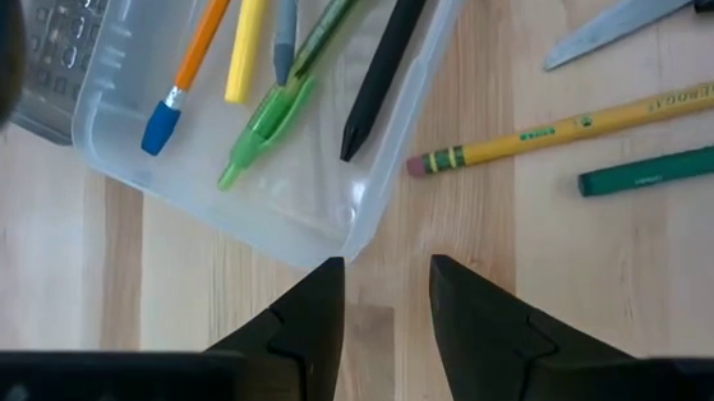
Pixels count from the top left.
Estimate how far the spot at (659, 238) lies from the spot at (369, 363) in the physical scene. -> 10.8 cm
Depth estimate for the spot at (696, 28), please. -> 12.9 cm
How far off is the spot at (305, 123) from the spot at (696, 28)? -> 13.5 cm
